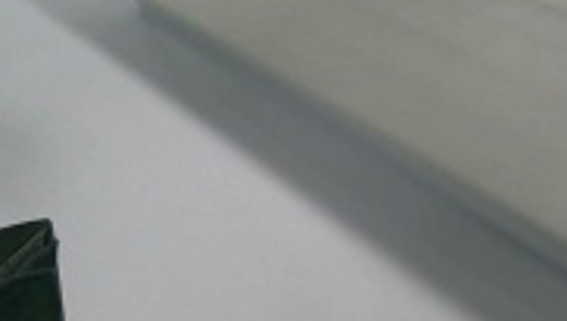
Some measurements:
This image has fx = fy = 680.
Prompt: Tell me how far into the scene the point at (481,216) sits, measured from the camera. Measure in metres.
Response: 0.267

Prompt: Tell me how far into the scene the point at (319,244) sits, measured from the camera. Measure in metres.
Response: 0.271

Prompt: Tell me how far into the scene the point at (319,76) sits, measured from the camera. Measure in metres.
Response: 0.327

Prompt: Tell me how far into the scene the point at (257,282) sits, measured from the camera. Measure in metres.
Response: 0.261

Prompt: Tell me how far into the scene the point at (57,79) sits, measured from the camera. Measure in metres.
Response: 0.375

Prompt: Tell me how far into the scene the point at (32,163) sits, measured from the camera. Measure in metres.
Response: 0.326

